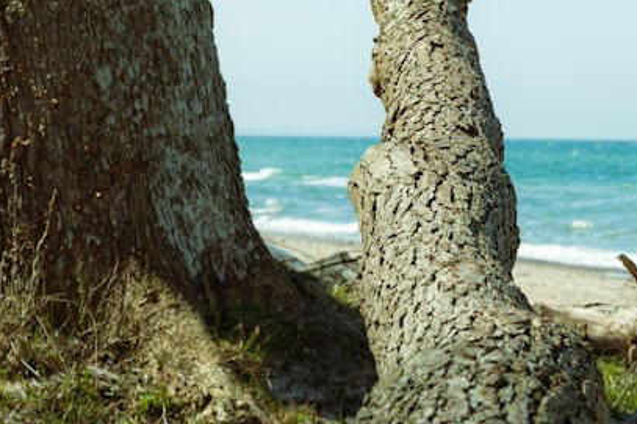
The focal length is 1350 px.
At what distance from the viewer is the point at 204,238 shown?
575 centimetres

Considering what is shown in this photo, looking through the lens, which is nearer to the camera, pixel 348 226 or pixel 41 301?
pixel 41 301

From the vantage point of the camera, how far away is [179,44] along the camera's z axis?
579cm

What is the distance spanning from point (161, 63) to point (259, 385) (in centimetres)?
141

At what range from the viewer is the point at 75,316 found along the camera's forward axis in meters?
5.60

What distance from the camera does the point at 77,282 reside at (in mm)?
5634

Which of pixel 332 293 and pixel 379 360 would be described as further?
pixel 332 293

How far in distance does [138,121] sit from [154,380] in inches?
42.3

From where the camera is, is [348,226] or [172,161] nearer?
[172,161]

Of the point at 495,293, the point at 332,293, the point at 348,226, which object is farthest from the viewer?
the point at 348,226

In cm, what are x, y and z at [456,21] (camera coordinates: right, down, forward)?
(55, -75, 538)

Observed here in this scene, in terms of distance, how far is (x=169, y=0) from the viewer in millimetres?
5777

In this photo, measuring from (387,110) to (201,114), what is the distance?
1.00 meters

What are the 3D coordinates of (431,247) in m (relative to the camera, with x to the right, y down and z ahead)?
(0.34, 0.11, 4.07)

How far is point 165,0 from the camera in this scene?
576cm

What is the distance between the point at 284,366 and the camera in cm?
548

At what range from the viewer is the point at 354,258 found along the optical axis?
720 cm

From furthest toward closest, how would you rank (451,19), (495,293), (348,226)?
(348,226)
(451,19)
(495,293)

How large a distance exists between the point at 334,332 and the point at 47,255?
1.21m

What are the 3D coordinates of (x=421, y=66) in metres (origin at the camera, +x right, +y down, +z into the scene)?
(0.39, -0.54, 5.10)

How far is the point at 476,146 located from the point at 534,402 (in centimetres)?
172

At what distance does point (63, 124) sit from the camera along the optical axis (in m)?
5.64

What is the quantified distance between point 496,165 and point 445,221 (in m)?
0.48
